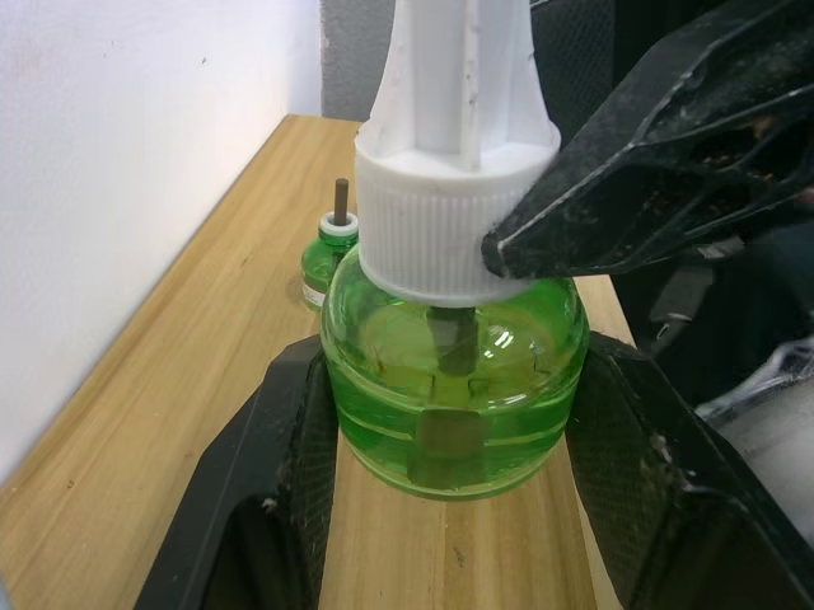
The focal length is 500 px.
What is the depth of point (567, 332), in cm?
7.4
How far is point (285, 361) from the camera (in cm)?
7.9
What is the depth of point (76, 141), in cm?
23.9
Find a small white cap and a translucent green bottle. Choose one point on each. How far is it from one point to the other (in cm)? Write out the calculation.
Small white cap: pixel (459, 136), depth: about 5.8 cm
Translucent green bottle: pixel (453, 397), depth: about 7.2 cm
Difference in the image plane: about 3.3 cm
Depth difference = 7.2 - 5.8 = 1.4 cm
Straight-line distance = sqrt(difference in the image plane^2 + depth difference^2) = sqrt(3.3^2 + 1.4^2) = 3.6 cm
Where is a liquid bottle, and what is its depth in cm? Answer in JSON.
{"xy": [455, 359], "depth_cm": 7.1}
